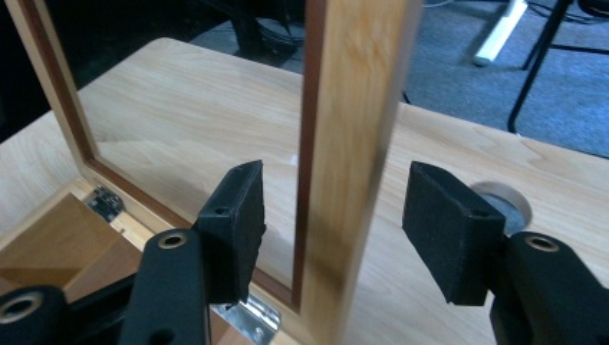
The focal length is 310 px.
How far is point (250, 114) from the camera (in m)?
0.36
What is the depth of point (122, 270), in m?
0.21
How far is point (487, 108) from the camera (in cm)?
110.3
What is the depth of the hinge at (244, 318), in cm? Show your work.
True size ≈ 1.8 cm
Edge pixels: (237, 329), (258, 299)
Apparent size = √((258 − 237)² + (329 − 299)²) = 37 px
Depth = focal length × true size / apparent size = 310 × 1.8 / 37 = 15.1 cm
